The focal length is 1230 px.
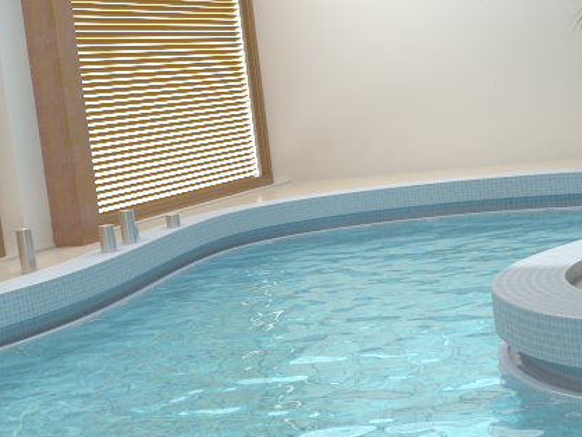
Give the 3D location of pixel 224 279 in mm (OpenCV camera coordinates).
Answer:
(-499, 459, 9390)

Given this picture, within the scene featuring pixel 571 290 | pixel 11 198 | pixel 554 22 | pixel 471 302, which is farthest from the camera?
pixel 554 22

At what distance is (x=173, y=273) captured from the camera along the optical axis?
9977 millimetres

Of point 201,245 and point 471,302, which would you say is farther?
point 201,245

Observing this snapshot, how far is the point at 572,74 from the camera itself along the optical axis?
44.4 ft

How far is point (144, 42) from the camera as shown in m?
13.2

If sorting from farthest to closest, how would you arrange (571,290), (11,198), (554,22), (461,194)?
(554,22) > (461,194) > (11,198) > (571,290)

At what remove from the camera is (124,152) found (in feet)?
41.4

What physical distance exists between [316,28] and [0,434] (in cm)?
990

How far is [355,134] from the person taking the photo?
14.7 m

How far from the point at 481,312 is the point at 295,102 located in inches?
328

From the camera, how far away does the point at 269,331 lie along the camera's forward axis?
7.08 metres

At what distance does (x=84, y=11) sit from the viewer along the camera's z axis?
1209 cm

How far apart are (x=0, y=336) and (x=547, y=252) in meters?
3.39

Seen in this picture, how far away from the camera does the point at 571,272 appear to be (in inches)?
238

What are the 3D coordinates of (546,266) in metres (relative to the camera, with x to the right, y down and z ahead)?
(1.28, 0.24, 6.14)

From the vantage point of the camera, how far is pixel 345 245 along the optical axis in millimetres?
10510

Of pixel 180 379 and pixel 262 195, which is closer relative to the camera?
pixel 180 379

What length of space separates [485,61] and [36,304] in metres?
7.55

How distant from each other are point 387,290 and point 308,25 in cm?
727

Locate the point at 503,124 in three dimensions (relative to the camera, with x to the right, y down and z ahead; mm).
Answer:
(2413, -1068, 13940)

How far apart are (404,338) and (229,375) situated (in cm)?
98

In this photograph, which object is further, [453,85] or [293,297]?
[453,85]
